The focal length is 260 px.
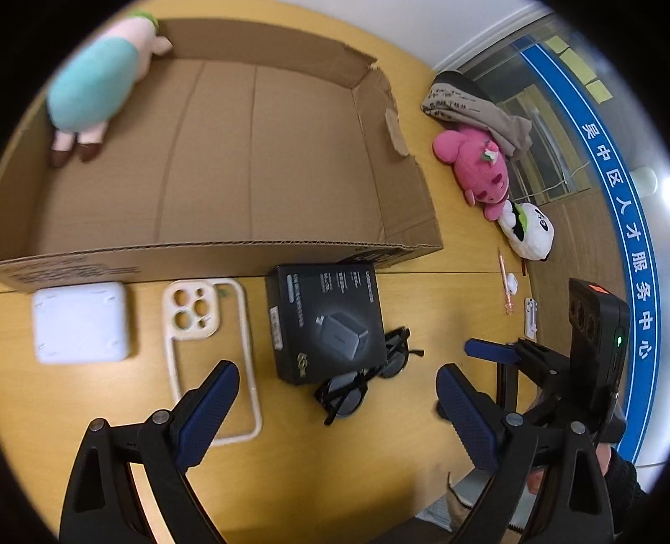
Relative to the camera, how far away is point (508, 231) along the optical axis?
19.96 inches

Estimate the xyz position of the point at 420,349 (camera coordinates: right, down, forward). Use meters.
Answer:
(0.114, 0.082, 0.327)

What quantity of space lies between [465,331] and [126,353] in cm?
45.1

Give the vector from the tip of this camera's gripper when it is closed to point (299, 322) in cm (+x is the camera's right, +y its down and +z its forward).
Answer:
(-2.9, -0.8, 7.6)

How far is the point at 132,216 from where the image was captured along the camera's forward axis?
0.575ft

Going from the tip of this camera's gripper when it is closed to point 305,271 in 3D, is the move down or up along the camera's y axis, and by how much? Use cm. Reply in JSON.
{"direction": "up", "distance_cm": 4.9}

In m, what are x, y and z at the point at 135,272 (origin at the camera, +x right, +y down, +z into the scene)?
(-0.151, -0.012, 0.151)

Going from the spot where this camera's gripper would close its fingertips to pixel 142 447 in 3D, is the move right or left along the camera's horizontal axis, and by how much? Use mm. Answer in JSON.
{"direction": "left", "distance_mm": 58}

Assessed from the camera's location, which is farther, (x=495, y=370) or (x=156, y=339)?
(x=495, y=370)

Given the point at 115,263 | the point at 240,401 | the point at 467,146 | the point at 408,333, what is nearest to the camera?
the point at 115,263

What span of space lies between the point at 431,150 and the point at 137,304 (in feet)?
1.78

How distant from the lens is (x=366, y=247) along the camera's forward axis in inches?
7.91

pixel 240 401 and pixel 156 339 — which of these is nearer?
pixel 156 339

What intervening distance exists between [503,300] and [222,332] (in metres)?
0.54

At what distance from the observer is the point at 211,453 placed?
0.593 feet

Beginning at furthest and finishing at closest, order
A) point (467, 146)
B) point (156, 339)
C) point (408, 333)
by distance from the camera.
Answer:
point (467, 146) → point (408, 333) → point (156, 339)

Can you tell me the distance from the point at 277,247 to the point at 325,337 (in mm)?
87

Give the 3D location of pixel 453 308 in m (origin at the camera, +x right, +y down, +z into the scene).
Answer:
(0.186, 0.031, 0.378)

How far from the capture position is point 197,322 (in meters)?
0.20

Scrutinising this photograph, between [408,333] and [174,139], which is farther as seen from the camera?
[408,333]

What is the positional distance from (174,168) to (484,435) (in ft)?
0.99

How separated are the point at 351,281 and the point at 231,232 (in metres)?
0.12

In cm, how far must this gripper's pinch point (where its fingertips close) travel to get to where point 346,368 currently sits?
9.7

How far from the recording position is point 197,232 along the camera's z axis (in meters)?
0.21

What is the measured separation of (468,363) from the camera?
0.38 metres

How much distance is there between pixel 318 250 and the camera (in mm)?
190

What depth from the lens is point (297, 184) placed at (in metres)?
0.27
